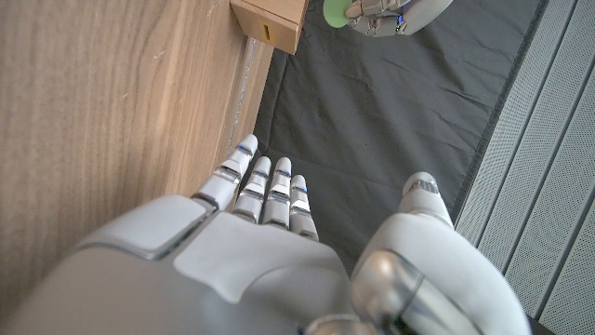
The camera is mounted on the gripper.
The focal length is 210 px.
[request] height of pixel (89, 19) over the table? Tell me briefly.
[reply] It's 0 mm up.
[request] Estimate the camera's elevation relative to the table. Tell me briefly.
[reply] The camera is at 115 mm.
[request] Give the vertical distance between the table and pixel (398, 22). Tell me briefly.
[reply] It's 227 mm up.
